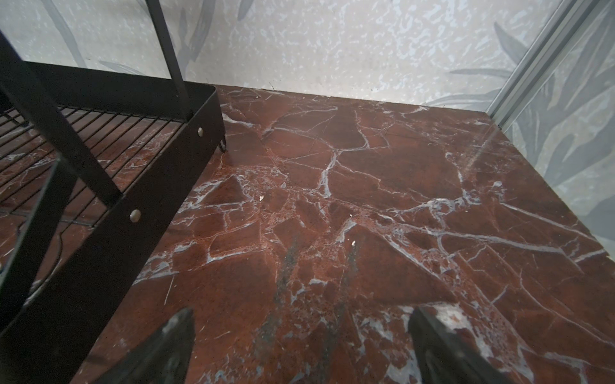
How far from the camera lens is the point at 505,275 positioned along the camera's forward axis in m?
0.188

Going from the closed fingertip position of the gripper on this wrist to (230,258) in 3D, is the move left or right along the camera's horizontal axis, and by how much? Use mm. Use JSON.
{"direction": "left", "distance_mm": 61}

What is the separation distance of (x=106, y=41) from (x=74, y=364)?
510 mm

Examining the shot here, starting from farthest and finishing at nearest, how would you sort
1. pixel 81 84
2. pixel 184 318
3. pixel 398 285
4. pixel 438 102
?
pixel 438 102
pixel 81 84
pixel 398 285
pixel 184 318

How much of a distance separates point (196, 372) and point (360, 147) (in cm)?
27.2

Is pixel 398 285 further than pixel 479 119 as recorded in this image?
No

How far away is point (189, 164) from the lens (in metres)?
0.200

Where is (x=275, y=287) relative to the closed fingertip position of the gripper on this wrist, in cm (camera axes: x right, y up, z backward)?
(-2.0, -1.9, -7.7)

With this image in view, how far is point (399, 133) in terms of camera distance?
321 millimetres

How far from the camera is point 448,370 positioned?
71mm

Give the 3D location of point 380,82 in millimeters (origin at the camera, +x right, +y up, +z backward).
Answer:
(149, 191, -400)

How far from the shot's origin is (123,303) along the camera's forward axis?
0.527ft

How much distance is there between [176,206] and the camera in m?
0.191

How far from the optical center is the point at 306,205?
0.743 ft

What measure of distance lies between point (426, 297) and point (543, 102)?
1.271 feet

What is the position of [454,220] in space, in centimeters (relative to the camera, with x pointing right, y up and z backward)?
(16.0, -2.6, -22.3)

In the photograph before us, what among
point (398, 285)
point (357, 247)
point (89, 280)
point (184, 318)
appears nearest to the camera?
point (184, 318)

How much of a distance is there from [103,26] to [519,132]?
753mm

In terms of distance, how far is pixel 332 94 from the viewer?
16.61 inches

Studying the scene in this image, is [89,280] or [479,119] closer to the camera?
[89,280]

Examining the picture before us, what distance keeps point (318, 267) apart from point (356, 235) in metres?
0.049

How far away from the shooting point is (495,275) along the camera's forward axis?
0.187 metres

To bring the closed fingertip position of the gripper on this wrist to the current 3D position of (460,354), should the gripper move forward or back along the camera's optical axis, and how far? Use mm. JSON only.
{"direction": "back", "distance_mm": 28}

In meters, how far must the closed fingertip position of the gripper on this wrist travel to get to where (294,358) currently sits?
0.071

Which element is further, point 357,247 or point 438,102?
point 438,102

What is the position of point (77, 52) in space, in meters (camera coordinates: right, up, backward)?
(-0.435, 0.257, -0.421)

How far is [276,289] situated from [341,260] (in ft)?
0.199
